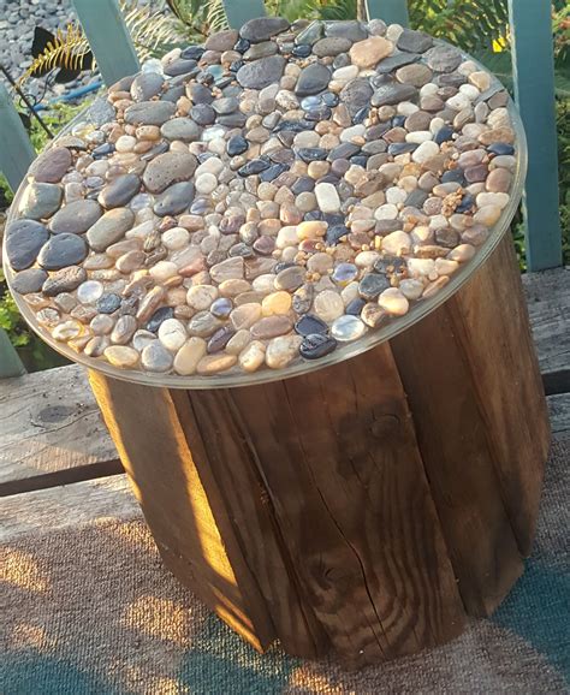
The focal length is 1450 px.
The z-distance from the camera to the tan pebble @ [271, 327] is one hundred twenty-two centimetres.
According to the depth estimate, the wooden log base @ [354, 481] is one hundred thirty-three centimetres from the camera.
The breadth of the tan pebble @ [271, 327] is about two centimetres.
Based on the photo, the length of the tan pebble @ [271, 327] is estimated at four centimetres.
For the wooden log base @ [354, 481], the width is thirty-nine centimetres.
